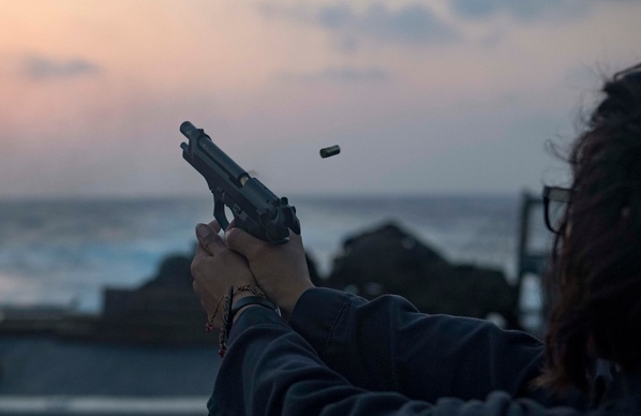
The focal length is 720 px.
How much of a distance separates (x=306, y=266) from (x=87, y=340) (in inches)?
251

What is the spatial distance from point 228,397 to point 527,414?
1.48 feet

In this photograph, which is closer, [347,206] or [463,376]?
[463,376]

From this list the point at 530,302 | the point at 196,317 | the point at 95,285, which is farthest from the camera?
the point at 95,285

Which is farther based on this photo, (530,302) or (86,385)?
(530,302)

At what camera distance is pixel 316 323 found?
1.32 meters

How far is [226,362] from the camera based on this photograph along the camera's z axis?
1.17 meters

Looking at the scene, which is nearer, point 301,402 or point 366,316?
point 301,402

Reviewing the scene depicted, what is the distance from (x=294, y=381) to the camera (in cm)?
106

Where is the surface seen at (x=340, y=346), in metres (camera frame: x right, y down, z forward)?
(0.03, 0.25, 1.32)

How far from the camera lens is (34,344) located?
6998 millimetres

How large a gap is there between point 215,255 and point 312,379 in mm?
390

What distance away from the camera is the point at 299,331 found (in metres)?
1.32

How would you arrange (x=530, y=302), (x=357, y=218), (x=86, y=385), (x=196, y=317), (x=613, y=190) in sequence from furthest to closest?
(x=357, y=218) → (x=530, y=302) → (x=196, y=317) → (x=86, y=385) → (x=613, y=190)

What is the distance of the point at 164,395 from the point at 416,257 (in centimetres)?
251

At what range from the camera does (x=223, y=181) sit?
1.54 meters

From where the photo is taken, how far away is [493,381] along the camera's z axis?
1.36 meters

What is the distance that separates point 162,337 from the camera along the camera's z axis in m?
7.16

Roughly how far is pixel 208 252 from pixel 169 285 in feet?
22.0

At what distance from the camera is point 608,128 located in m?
1.05

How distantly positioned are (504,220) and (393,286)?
9.79ft

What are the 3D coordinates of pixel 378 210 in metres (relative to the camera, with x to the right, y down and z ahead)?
(4.03, 0.17, 51.40)

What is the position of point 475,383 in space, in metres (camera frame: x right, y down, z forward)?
(0.28, 0.32, 1.36)
